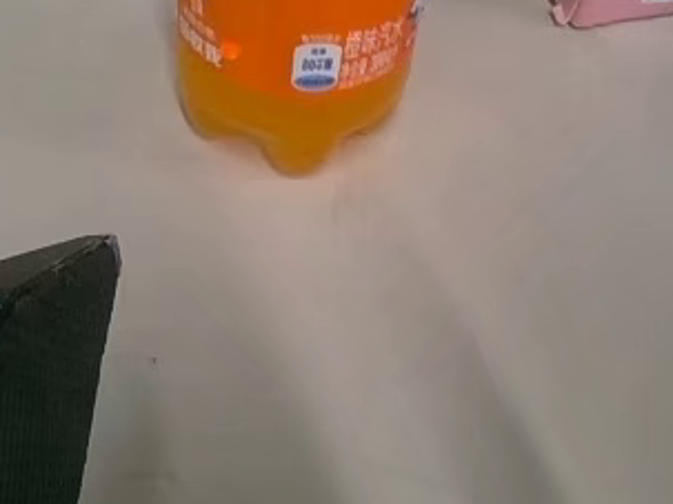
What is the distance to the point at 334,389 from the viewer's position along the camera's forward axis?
0.593 ft

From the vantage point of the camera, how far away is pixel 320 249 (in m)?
0.203

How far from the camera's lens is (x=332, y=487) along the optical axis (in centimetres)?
16.8

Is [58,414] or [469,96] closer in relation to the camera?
[58,414]

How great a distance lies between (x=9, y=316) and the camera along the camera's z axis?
0.243 ft

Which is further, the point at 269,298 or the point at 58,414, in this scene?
the point at 269,298

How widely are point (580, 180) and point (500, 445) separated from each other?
81 millimetres

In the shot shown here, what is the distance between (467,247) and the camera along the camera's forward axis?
207 mm

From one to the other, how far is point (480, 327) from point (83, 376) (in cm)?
11.7

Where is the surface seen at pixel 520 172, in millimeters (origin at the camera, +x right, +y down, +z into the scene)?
(47, -21, 225)

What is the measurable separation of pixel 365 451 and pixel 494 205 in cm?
7.5

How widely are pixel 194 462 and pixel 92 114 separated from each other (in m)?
0.099

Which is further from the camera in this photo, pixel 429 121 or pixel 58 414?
pixel 429 121

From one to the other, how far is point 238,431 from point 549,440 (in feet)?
0.203

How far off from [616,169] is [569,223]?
26mm

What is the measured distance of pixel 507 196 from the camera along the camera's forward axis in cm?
21.9

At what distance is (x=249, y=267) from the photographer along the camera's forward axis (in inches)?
7.81

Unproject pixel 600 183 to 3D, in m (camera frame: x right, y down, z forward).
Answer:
(0.068, -0.018, 0.225)

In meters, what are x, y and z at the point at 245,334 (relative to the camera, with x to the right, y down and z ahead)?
(-0.019, 0.017, 0.187)

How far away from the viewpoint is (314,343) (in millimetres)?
187

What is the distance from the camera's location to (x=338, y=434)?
0.174 metres
